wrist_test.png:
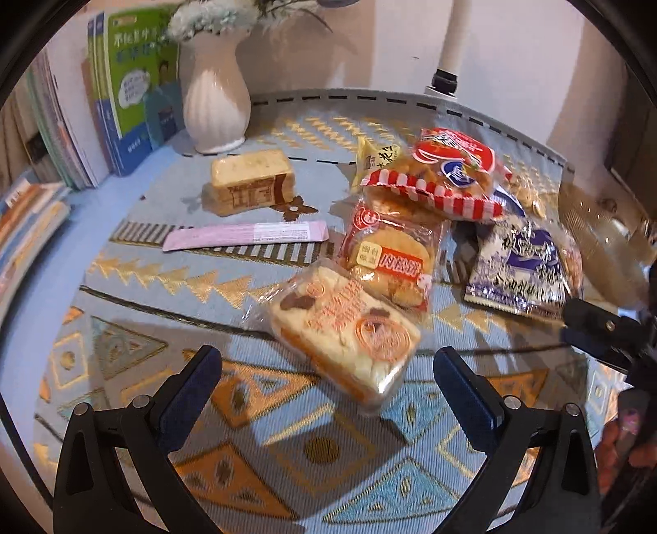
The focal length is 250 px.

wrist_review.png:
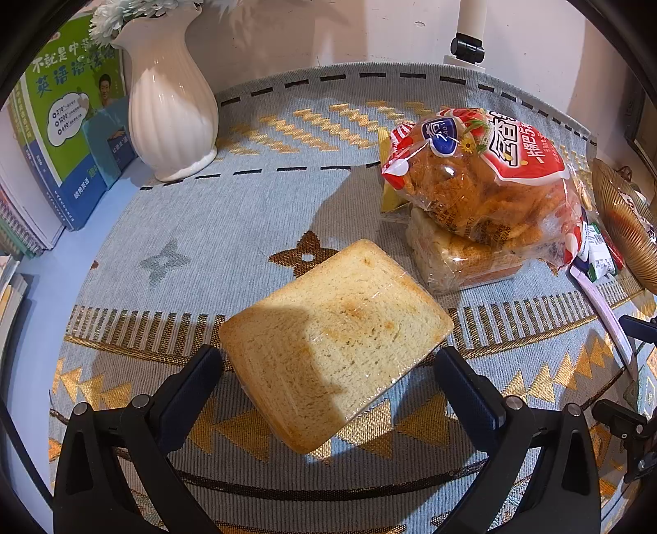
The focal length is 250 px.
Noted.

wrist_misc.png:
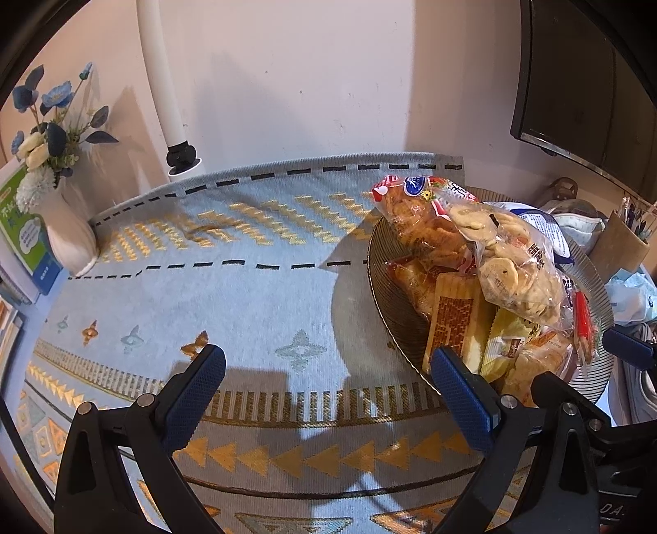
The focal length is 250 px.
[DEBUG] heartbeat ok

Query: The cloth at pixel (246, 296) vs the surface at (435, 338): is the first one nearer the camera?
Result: no
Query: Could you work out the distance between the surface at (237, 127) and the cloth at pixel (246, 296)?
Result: ~0.22 m
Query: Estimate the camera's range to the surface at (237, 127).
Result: ~0.27 m
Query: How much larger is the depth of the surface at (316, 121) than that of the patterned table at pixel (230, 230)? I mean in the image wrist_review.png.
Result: ~0.07 m
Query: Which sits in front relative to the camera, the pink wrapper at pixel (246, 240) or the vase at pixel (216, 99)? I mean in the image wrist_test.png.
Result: the pink wrapper
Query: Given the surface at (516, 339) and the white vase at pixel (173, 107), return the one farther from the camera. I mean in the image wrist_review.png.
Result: the white vase at pixel (173, 107)
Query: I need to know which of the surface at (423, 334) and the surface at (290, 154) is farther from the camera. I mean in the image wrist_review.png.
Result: the surface at (290, 154)
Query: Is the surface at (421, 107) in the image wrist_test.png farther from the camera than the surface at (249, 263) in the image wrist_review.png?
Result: yes
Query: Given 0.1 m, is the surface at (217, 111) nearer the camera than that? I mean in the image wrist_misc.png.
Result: no
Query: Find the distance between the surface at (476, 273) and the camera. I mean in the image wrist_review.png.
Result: ~0.12 m
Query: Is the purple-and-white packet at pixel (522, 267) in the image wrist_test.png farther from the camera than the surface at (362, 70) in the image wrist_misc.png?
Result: no
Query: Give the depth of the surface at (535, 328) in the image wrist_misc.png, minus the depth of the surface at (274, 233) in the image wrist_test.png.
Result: -0.07 m
